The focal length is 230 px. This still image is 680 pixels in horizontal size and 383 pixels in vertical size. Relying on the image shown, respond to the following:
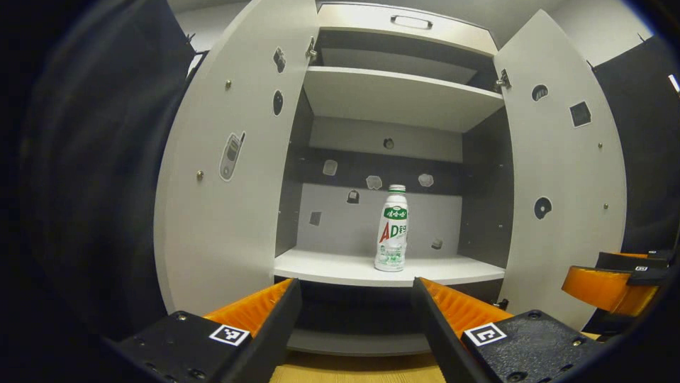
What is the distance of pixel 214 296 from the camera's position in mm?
186

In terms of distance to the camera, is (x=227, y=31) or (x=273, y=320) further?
(x=227, y=31)

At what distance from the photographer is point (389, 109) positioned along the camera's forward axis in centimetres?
57.2

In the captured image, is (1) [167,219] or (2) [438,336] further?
(1) [167,219]

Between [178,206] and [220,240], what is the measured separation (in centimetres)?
7.9

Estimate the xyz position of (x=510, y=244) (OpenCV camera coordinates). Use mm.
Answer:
(352, 136, 364)

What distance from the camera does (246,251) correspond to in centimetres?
27.2

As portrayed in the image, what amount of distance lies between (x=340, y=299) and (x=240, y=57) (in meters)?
0.669

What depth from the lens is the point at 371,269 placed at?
460 mm

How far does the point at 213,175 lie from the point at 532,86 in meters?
0.560

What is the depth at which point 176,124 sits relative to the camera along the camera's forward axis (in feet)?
0.442

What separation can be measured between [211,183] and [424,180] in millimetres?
597

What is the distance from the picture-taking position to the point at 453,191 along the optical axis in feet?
2.126

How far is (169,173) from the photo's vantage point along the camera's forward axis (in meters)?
0.131

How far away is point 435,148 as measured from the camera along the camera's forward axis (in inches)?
25.89

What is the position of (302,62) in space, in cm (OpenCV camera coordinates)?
(-8.1, -28.9, 37.8)

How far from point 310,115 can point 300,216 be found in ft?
1.108

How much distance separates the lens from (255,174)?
0.931ft

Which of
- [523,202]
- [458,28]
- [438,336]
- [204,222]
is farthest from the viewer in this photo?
[458,28]

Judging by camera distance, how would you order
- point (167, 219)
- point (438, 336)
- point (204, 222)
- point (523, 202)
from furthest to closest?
1. point (523, 202)
2. point (204, 222)
3. point (167, 219)
4. point (438, 336)

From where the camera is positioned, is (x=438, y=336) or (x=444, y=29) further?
(x=444, y=29)

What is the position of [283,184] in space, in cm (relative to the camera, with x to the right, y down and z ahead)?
(-11.9, -1.5, 46.9)

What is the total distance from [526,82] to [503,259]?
0.448 m
